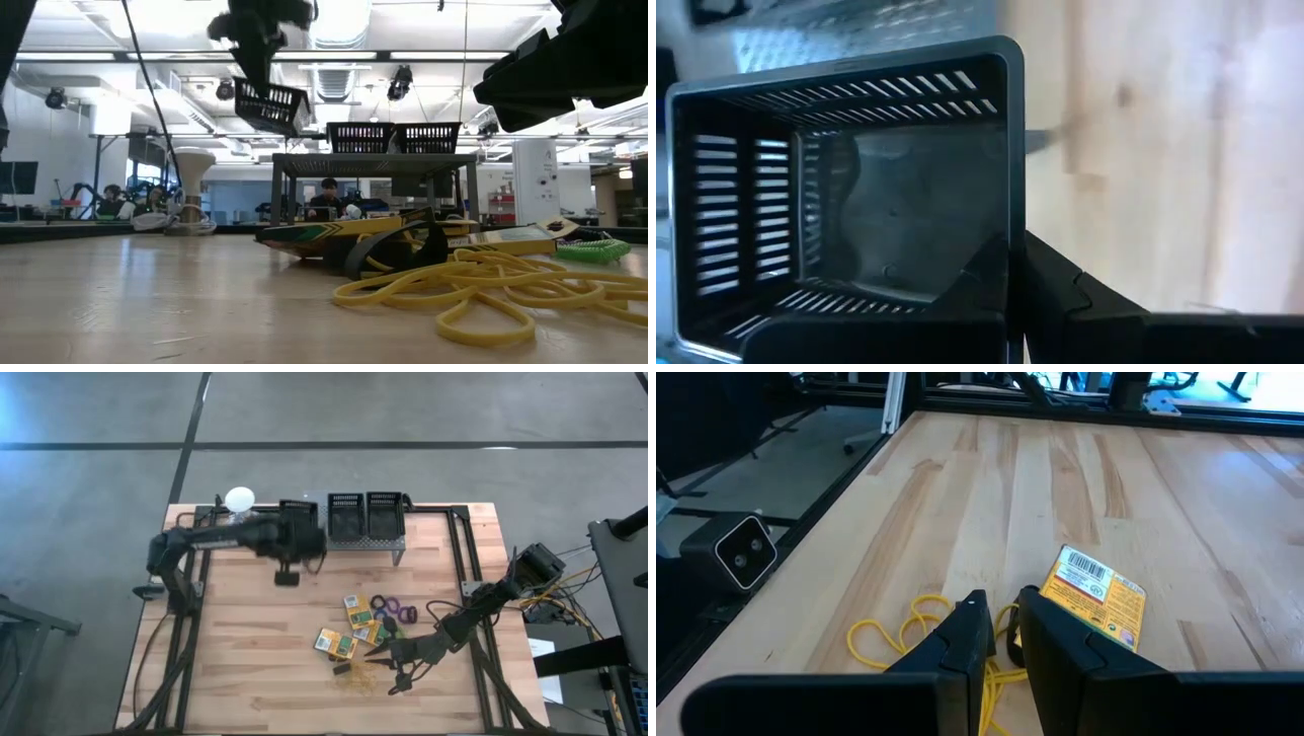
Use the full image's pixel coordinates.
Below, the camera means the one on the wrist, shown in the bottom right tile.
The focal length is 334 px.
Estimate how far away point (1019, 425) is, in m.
0.54
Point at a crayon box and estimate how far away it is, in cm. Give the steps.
Pixel: (1096, 607)
Endpoints: (1052, 567), (1141, 622)
Size in pixels = √((1141 − 1052)² + (622 − 567)²) = 105 px
True size ≈ 7.0 cm
Distance = focal length × true size / size in pixels = 334 × 7.0 / 105 = 22.3 cm
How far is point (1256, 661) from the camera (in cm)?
22.0
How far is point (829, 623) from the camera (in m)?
0.23
